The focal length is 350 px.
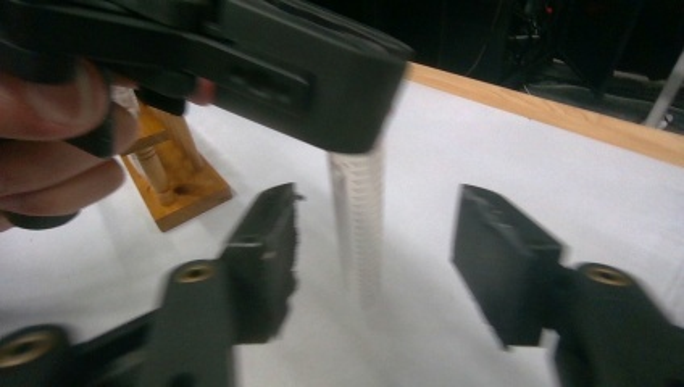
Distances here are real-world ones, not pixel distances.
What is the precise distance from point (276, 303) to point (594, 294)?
0.077 m

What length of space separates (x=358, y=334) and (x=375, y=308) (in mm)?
20

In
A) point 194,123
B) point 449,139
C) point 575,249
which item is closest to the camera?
point 575,249

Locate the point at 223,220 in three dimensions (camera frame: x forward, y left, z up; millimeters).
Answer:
(302, 101, -24)

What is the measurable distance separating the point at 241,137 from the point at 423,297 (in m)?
0.280

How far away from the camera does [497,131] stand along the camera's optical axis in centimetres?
37.0

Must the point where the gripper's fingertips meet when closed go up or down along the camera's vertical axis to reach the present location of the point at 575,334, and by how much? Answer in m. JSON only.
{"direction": "down", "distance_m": 0.023}

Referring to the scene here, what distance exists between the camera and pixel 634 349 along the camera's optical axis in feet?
0.204

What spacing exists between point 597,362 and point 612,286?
26mm

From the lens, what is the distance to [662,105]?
1.296m

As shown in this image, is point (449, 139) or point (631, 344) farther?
point (449, 139)

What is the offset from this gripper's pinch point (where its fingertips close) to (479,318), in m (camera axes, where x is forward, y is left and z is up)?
(0.101, -0.076, -0.070)

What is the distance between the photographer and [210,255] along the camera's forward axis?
0.272 m

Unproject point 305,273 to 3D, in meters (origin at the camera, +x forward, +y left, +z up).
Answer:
(0.252, 0.026, -0.058)

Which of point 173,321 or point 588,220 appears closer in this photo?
point 173,321

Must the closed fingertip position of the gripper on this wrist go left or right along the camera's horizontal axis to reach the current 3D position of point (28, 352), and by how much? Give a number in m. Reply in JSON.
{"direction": "left", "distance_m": 0.067}

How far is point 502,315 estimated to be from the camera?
0.097 meters

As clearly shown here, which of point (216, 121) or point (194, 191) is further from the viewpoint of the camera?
point (216, 121)

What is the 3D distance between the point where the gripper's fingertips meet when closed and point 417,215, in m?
0.182

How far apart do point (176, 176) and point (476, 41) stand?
56.23 inches

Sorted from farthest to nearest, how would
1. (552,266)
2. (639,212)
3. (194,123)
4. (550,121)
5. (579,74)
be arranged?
(579,74) > (194,123) > (550,121) > (639,212) > (552,266)

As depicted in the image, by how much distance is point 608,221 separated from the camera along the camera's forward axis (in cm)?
26.2

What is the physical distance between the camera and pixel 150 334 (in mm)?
67

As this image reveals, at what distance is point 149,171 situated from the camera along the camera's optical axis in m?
0.279

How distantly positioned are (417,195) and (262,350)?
0.173m

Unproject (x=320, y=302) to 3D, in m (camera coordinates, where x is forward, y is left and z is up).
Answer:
(0.232, 0.014, -0.073)

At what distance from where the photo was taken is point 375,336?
0.692 ft
